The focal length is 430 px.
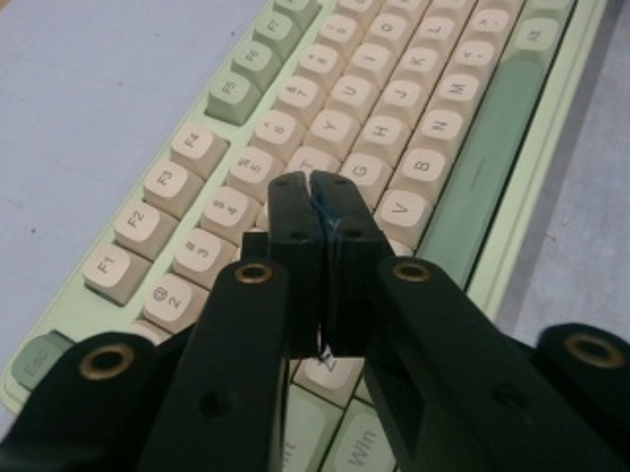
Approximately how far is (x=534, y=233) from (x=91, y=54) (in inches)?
10.62

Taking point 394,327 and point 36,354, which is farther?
point 36,354

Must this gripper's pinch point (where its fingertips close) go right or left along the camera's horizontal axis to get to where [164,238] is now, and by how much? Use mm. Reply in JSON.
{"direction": "left", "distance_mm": 53}

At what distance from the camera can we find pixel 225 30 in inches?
9.87

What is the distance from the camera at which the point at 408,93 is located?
168 millimetres

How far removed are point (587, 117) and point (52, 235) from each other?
0.249 metres

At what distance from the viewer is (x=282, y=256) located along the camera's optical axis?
0.084 meters

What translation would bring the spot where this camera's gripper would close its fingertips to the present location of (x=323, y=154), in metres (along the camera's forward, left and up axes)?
(0.052, -0.006, 0.026)

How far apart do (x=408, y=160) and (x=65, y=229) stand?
6.51 inches

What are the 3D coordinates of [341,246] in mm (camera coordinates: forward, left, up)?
(84, -5, -2)

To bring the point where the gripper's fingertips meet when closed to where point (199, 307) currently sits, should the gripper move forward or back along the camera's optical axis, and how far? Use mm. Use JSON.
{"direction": "forward", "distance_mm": 34}

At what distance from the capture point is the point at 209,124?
17.8 cm

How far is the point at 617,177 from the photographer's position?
0.564 ft

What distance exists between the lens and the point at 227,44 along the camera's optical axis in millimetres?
245

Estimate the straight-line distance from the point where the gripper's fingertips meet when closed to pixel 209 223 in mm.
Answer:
55

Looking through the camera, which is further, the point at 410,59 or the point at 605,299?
the point at 410,59

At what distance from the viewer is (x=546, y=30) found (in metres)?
0.173

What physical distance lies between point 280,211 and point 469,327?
0.047 metres

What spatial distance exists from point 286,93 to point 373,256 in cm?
10.7

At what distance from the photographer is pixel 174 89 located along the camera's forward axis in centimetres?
23.5

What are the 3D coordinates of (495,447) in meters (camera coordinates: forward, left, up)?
(0.047, -0.019, -0.023)

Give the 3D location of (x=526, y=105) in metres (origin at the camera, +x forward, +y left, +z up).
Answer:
(0.160, -0.076, 0.048)

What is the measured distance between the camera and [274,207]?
0.097 meters

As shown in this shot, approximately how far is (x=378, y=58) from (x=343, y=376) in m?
0.127

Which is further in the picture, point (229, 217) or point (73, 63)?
point (73, 63)

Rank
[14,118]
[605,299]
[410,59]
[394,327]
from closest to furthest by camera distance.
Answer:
[394,327] < [605,299] < [410,59] < [14,118]

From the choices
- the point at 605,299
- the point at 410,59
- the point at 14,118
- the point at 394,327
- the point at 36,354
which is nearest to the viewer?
the point at 394,327
